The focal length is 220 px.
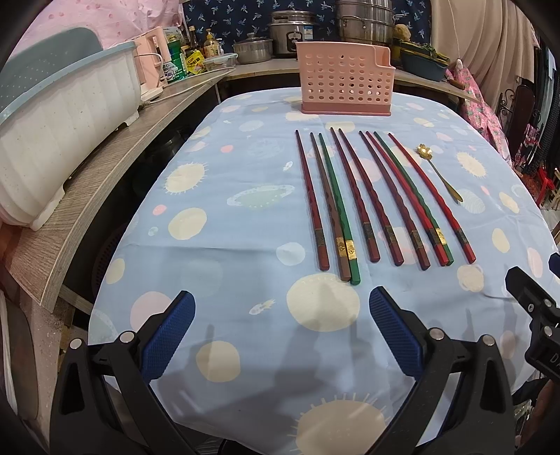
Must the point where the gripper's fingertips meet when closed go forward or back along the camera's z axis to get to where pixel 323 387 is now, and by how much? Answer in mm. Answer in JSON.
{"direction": "back", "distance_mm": 19}

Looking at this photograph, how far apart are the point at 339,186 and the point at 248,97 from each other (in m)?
0.419

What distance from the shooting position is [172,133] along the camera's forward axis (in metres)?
0.527

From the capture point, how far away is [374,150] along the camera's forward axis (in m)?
0.266

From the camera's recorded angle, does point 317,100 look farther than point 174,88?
No

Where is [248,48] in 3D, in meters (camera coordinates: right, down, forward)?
(-0.140, -0.768, 0.686)

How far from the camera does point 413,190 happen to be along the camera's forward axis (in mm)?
212

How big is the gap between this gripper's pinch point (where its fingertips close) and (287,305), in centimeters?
3.5

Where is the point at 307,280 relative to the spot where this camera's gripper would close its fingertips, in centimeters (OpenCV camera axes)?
(2.1, 0.8, 3.6)

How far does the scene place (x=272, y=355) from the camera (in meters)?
0.131

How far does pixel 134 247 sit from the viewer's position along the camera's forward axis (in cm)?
20.6

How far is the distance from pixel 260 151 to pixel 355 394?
11.80 inches

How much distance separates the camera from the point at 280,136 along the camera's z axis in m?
0.314

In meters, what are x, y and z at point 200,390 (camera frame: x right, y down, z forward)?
(-0.058, 0.118, 0.114)

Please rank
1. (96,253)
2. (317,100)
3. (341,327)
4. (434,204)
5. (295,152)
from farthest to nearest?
(96,253)
(317,100)
(295,152)
(434,204)
(341,327)

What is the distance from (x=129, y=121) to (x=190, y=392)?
1.541ft

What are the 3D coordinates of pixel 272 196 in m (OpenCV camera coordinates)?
(-0.009, -0.032, 0.230)

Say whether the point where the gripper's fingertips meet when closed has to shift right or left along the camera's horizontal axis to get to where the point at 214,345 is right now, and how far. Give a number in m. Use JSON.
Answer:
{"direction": "left", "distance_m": 0.049}

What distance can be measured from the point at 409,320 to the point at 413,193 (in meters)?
0.184

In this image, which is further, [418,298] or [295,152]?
[295,152]

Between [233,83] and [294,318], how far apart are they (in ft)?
2.763

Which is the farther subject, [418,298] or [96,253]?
[96,253]

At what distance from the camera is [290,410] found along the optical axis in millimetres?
103

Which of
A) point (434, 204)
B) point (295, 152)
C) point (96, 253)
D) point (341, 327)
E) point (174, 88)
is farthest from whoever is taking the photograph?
point (174, 88)

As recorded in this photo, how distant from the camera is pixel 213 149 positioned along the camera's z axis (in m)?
0.312

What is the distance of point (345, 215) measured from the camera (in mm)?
202

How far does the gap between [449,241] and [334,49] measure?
1.108 feet
